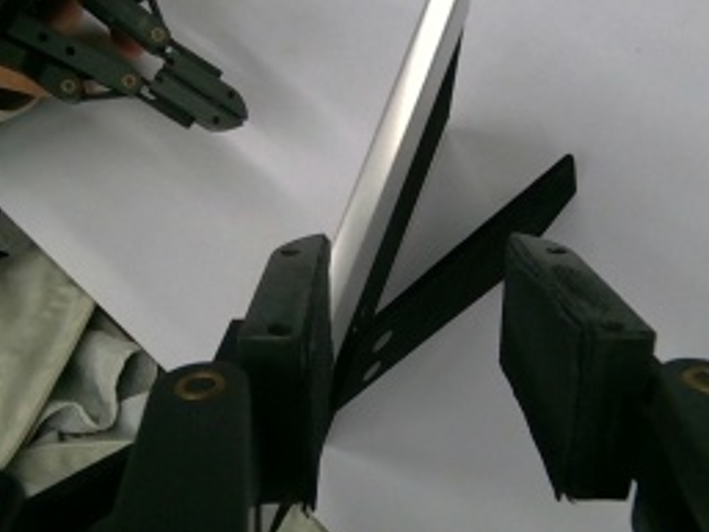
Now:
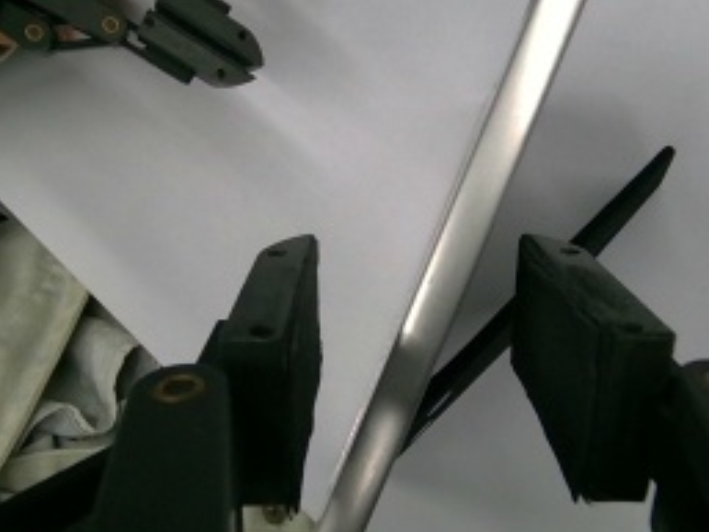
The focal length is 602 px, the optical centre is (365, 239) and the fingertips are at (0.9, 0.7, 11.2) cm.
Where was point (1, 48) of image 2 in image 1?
[29, 98]
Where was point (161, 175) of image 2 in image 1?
[161, 202]
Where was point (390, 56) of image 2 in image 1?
[350, 108]
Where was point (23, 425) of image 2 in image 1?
[32, 421]
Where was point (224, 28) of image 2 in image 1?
[217, 88]
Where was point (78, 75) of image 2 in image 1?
[90, 121]
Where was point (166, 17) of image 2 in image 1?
[172, 77]
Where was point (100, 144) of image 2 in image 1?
[109, 177]
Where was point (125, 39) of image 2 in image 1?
[139, 92]
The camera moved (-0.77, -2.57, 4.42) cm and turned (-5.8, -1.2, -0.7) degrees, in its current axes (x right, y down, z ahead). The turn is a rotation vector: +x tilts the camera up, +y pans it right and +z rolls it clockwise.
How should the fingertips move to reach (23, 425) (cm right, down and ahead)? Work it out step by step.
Same point in image 1: (32, 421)
Lens distortion: small
Corrected for the turn = (32, 421) rotated by (5.8, 1.2, 0.7) degrees = (54, 351)
Parallax in y = 351 - 425 = -74 px
Pixels from centre = 351 - 239 = 112 px
Depth = (focal length * move down - pixels from centre * move ahead) / parallax = (602 * (-2.57) - 112 * 4.42) / (-74) = (-1547.14 - 495.04) / (-74) = -2042.18 / (-74) = 27.6 cm
Right of the camera: about -15.9 cm
Down from the camera: about 8.6 cm
From the fingertips = (right, down, depth) - fingertips = (-15.9, 8.6, 27.6) - (0.9, 0.7, 11.2) = (-16.8, 7.9, 16.4) cm
Would the fingertips close on that exact spot? no
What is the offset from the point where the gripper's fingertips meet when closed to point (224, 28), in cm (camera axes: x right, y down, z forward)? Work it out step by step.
Same point in image 1: (217, 88)
Lens distortion: small
Corrected for the turn = (217, 88) rotated by (5.8, 1.2, 0.7) degrees = (228, 20)
Parallax in y = 20 - 28 = -8 px, too small to triangulate
Depth by eye: about 21.1 cm
Right of the camera = (x - centre x) * depth / focal length = (224 - 365) * 21.1 / 602 = -4.9 cm
Down from the camera = (y - centre y) * depth / focal length = (28 - 239) * 21.1 / 602 = -7.4 cm
From the fingertips = (right, down, depth) - fingertips = (-4.9, -7.4, 21.1) - (0.9, 0.7, 11.2) = (-5.8, -8.1, 9.9) cm
Would the fingertips close on that exact spot? no
